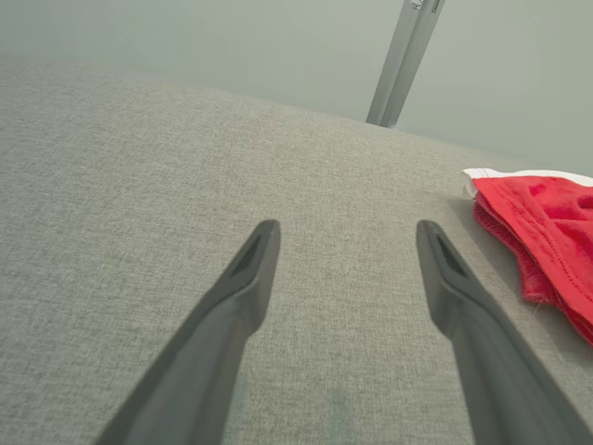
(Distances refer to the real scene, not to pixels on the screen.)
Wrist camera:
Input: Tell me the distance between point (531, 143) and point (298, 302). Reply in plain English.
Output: The direct distance between point (531, 143) and point (298, 302) works out to 742 mm.
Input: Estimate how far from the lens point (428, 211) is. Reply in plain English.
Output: Point (428, 211) appears at a camera distance of 256 mm.
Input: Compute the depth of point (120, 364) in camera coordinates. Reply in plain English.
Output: From the viewpoint of this photo, point (120, 364) is 146 mm away.
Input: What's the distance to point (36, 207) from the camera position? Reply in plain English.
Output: The depth at point (36, 207) is 196 mm.
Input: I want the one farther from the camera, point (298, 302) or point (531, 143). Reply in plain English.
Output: As for point (298, 302) and point (531, 143), the farther away is point (531, 143).
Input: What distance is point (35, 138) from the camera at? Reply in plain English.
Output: Looking through the camera, point (35, 138) is about 239 mm away.
